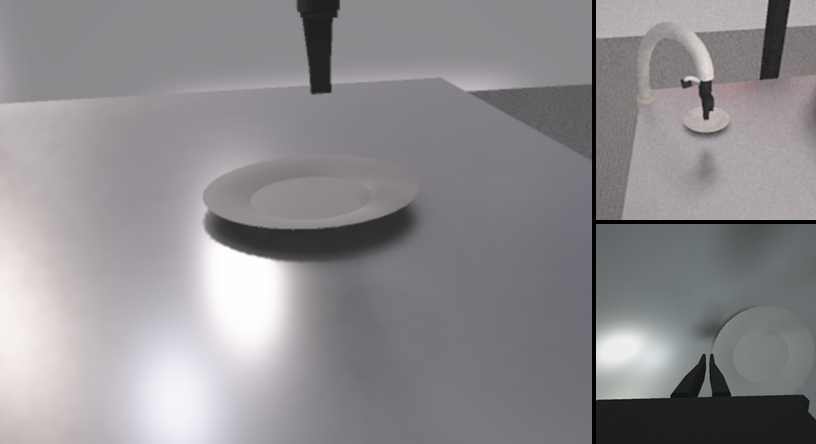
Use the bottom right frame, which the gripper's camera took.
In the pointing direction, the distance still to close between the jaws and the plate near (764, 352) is 7.9 cm.
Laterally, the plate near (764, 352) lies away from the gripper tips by 10.9 cm to the right.
